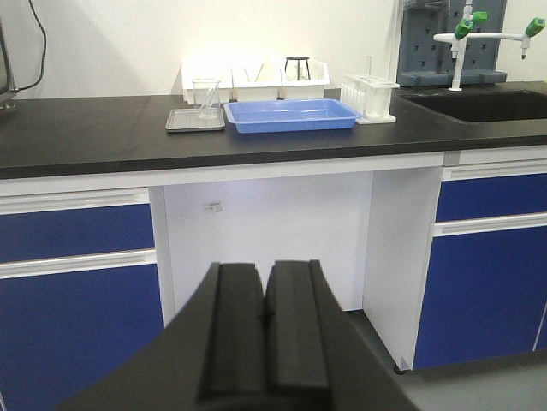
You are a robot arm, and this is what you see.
the spot at pixel [78, 71] depth value (m) = 1.4
the spot at pixel [129, 98] depth value (m) = 1.4
the spot at pixel [402, 56] depth value (m) = 1.6
the spot at pixel [529, 299] depth value (m) = 1.2
the spot at pixel [282, 67] depth value (m) = 1.4
